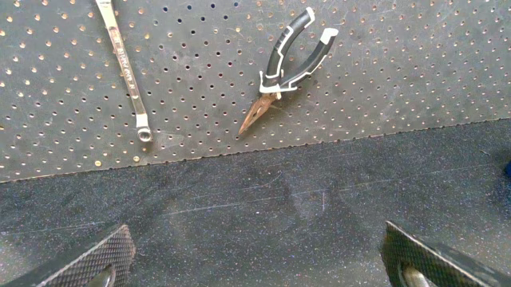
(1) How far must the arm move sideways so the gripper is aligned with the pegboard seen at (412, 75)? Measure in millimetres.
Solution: 208 right
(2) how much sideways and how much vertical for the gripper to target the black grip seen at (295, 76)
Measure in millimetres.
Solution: 37 right; 11 up
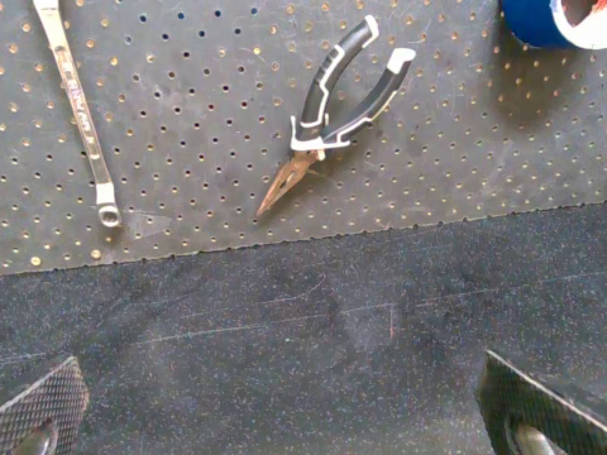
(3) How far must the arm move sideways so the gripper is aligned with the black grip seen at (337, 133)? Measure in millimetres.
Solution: 33 right
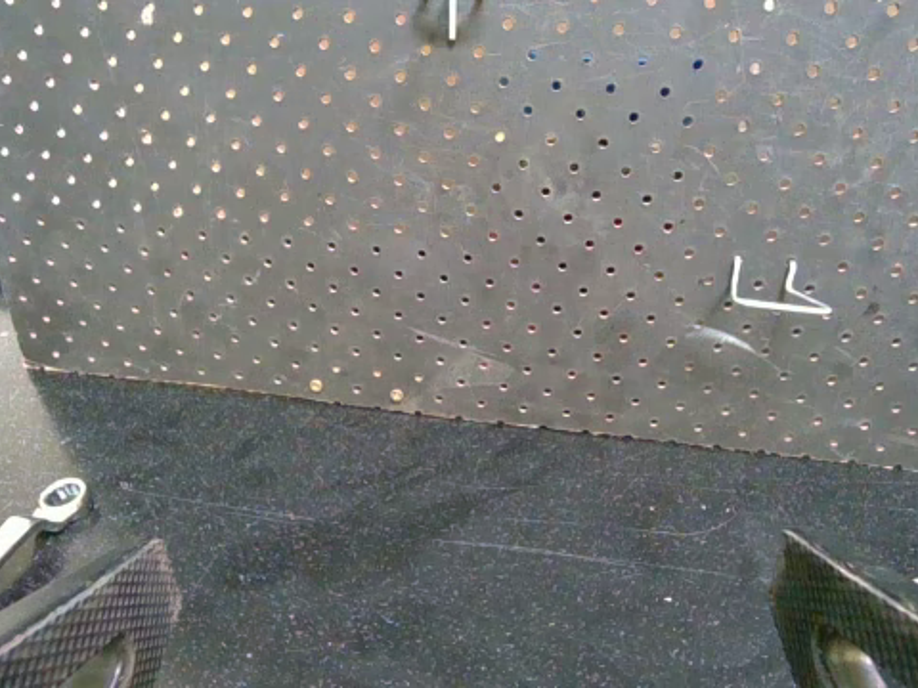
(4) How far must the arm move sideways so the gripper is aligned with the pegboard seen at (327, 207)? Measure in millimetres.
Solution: 88 left
